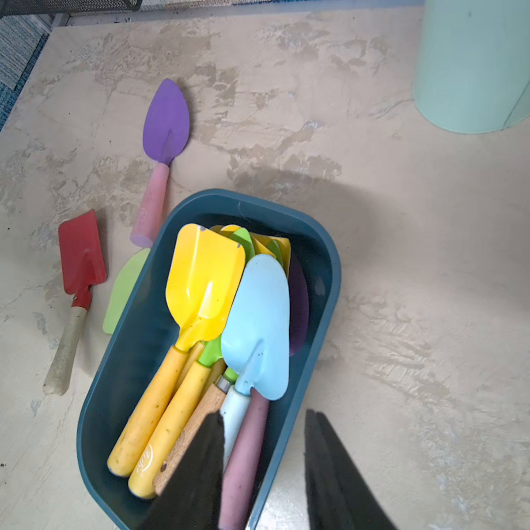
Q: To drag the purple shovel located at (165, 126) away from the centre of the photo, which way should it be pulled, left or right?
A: left
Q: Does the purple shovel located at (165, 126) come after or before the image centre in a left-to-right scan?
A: before
